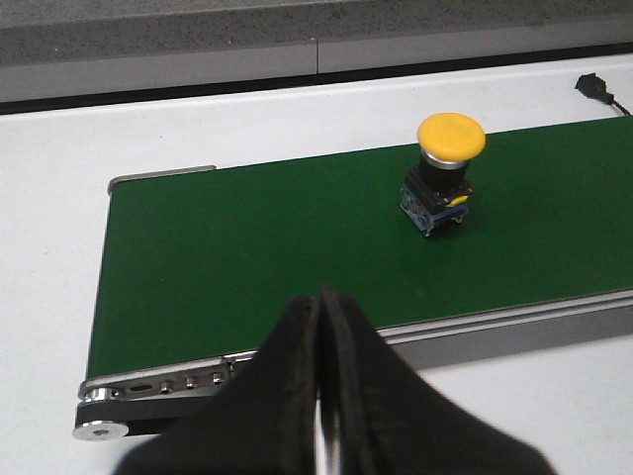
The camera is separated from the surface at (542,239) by 32.0 centimeters.
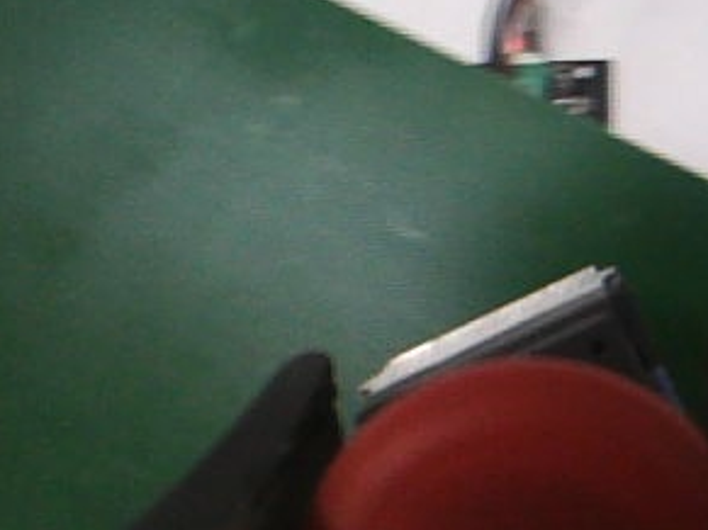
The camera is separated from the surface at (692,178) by 20.3 centimeters.
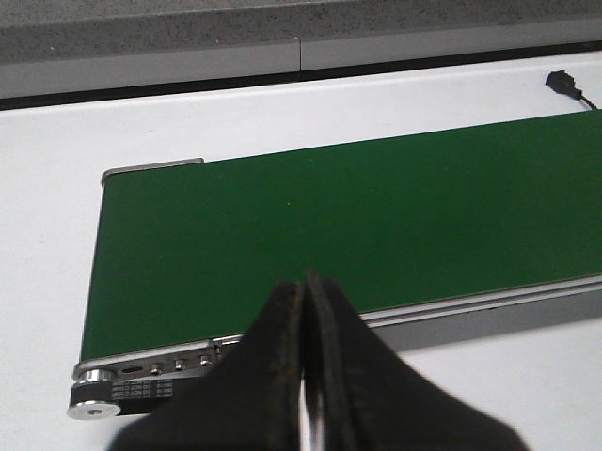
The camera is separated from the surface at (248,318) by 28.3 centimeters.
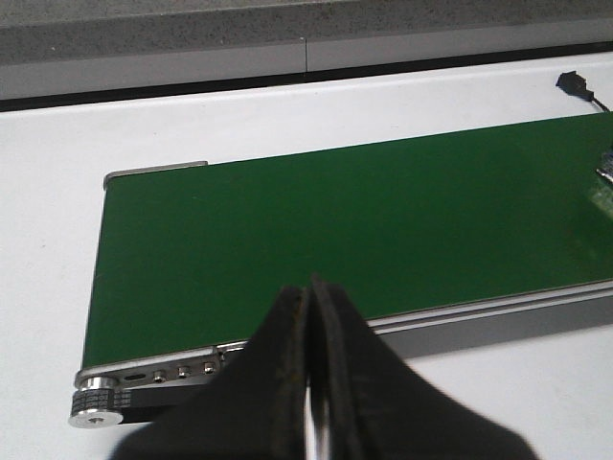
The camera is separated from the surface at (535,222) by 32.6 centimeters.
